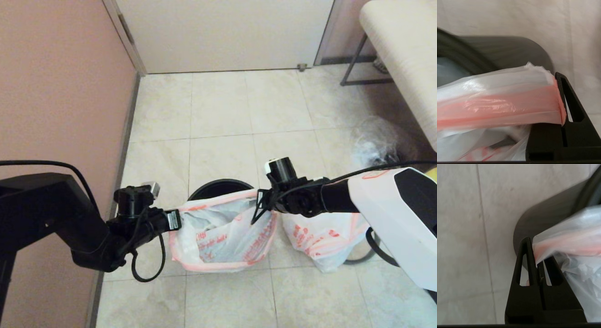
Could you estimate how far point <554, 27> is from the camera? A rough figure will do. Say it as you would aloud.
thirty-one centimetres
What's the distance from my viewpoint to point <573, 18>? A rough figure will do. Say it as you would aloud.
twenty-eight centimetres
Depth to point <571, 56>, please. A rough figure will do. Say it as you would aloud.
thirty-two centimetres
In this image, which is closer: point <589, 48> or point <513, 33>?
point <589, 48>
